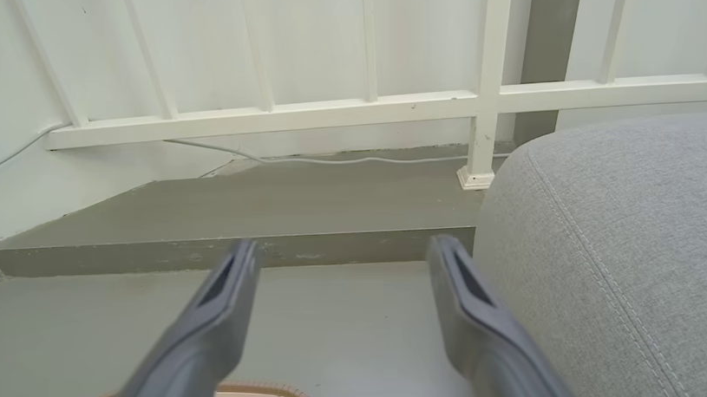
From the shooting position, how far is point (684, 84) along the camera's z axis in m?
0.735

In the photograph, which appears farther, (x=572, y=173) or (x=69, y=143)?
(x=69, y=143)

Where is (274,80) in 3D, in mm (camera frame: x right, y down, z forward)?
(-185, -280, 1005)

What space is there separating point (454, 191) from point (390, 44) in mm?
365

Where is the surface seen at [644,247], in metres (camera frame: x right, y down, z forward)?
(0.198, 0.033, 0.296)

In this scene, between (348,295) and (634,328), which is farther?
(348,295)

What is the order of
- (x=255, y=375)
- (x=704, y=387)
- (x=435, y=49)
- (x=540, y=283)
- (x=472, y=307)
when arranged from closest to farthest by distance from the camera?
(x=472, y=307)
(x=704, y=387)
(x=540, y=283)
(x=255, y=375)
(x=435, y=49)

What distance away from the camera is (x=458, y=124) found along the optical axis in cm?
103.2

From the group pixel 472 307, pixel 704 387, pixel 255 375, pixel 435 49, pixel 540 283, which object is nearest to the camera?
pixel 472 307

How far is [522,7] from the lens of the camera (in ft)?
3.051

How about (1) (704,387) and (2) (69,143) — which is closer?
(1) (704,387)

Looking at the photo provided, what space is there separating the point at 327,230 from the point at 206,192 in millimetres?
330

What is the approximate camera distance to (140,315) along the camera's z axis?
72.4 cm

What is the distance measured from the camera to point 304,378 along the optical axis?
1.954 ft

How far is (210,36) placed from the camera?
0.949 m

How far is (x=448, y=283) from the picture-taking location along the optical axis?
91 mm

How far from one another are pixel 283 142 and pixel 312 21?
287mm

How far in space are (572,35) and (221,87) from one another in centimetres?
77.3

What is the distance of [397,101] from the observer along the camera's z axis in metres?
0.772

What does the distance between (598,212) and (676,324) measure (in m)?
0.112

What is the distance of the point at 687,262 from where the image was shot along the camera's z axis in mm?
274

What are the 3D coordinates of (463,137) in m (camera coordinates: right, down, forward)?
(0.266, -0.147, 1.048)

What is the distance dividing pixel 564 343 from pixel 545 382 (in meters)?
0.270
